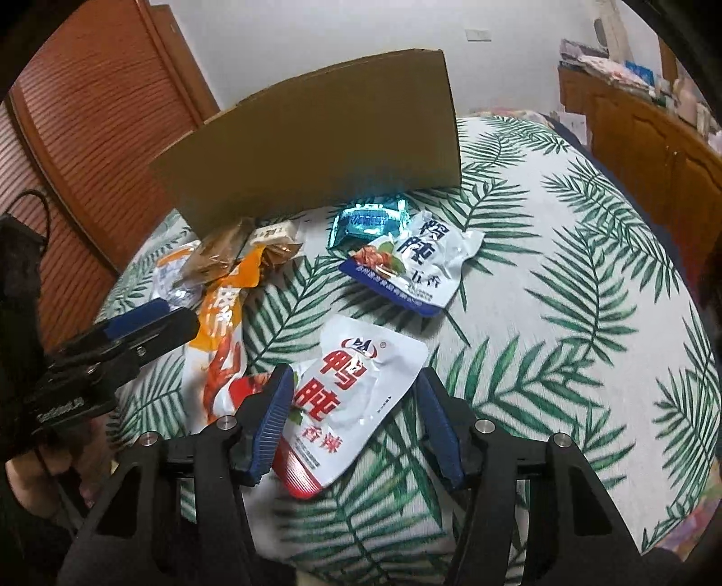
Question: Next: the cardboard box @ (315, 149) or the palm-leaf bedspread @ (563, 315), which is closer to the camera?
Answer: Should be the palm-leaf bedspread.

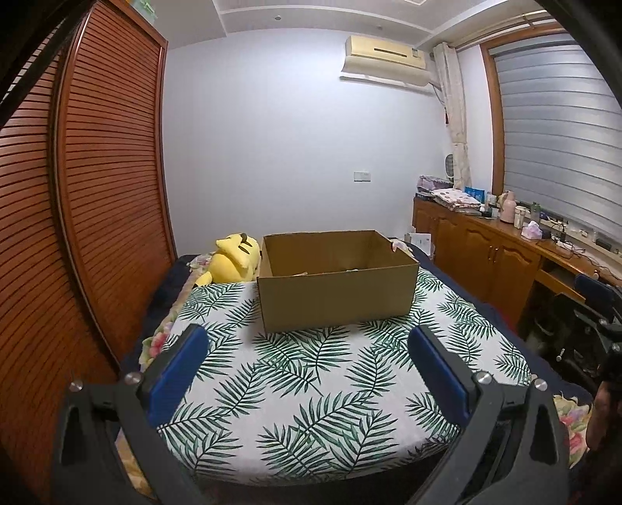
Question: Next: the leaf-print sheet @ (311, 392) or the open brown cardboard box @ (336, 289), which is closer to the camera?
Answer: Should be the leaf-print sheet.

